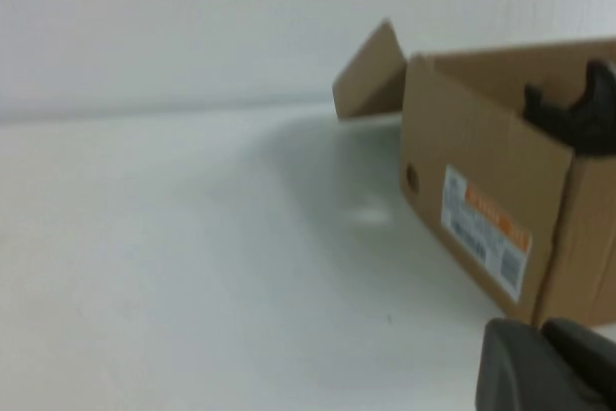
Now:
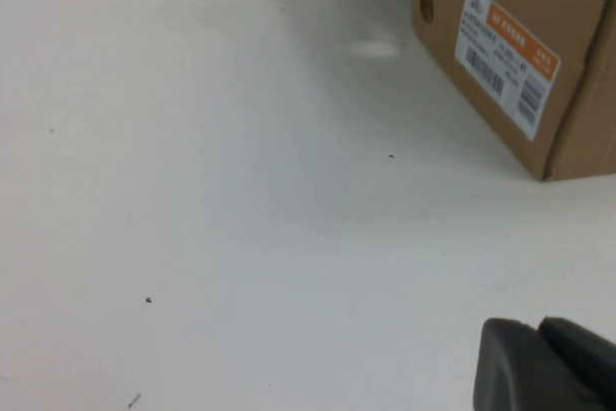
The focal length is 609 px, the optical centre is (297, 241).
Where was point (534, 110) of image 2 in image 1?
[515, 276]
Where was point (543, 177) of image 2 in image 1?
hidden
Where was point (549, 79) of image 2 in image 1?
[524, 251]
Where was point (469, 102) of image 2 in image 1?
[458, 263]
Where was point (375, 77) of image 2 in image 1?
[372, 242]
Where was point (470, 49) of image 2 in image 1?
[454, 220]
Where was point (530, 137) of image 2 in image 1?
[515, 299]
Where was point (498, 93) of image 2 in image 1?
[483, 258]
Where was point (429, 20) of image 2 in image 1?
[416, 190]
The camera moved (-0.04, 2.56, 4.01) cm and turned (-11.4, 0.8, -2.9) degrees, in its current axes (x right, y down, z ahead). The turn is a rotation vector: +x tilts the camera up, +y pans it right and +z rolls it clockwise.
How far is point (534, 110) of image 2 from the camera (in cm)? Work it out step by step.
Match in image 1: (515, 276)
Lens distortion: small
Without the rotation = (515, 276) rotated by (11.4, -0.8, 2.9) degrees = (508, 165)
Parallax in y = 165 - 110 = 55 px
Pixels from centre = 165 - 241 = -76 px
Depth = (focal length * move down - pixels from centre * move ahead) / parallax = (609 * 2.56 - (-76) * 4.01) / 55 = (1559.04 - (-304.76)) / 55 = 1863.8 / 55 = 33.9 cm
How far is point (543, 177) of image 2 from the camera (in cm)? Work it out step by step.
Match in image 1: hidden, so can't triangulate
Estimated depth ≈ 35.3 cm
